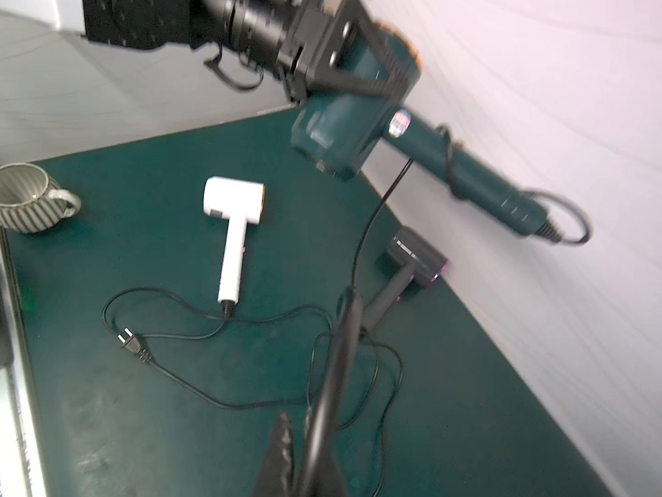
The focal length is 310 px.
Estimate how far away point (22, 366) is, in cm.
43.9
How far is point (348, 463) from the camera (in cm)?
46.7
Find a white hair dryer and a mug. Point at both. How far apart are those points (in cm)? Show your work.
White hair dryer: pixel (233, 205), depth ≈ 59.2 cm
Mug: pixel (24, 205), depth ≈ 48.5 cm
Offset across the image ≈ 30.9 cm
Depth offset = 59.2 − 48.5 = 10.7 cm
Straight-line distance = √(offset across the image² + depth offset²) = √(30.9² + 10.7²) = 32.7 cm
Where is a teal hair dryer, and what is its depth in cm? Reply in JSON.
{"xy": [352, 124], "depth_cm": 24.7}
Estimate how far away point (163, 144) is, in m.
0.72
